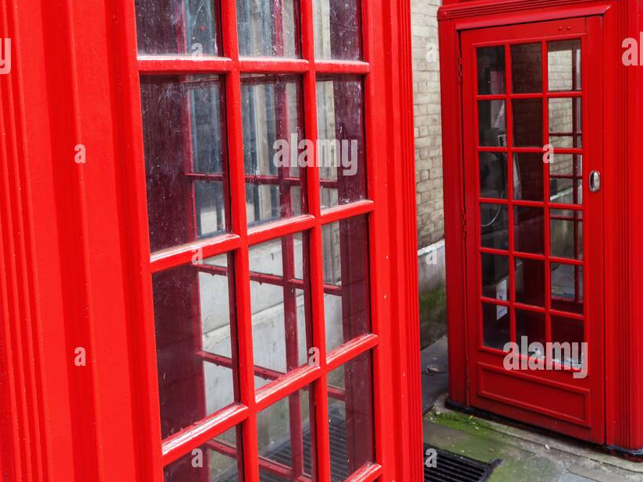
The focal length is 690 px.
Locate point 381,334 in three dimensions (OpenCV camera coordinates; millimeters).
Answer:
(168, 259, 1942)

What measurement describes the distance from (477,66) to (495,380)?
75.8 inches

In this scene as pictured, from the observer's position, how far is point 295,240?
1655mm

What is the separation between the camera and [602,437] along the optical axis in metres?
3.94

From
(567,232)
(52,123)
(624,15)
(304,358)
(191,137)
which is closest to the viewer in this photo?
(52,123)

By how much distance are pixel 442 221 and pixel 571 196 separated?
7.42 ft

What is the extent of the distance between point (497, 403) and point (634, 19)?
2375 mm

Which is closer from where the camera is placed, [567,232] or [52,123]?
[52,123]

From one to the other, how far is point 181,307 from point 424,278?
4.53m

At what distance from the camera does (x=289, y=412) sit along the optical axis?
1772mm

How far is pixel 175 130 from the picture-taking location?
1.32 metres

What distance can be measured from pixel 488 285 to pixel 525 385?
62cm

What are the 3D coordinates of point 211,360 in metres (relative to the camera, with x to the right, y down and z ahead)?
(-0.25, 0.27, 1.60)

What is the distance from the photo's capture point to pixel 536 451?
403 centimetres

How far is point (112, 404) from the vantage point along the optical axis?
127 centimetres

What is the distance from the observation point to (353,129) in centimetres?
179

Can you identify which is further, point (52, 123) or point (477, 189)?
point (477, 189)

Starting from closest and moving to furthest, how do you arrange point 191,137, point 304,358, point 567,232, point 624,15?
point 191,137 → point 304,358 → point 624,15 → point 567,232

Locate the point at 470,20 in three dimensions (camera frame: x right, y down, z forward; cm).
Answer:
(86, -127, 390)

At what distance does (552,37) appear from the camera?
362 cm

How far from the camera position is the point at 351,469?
1.98 m

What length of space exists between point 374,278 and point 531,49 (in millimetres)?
2444

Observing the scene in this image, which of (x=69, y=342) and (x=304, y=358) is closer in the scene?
(x=69, y=342)
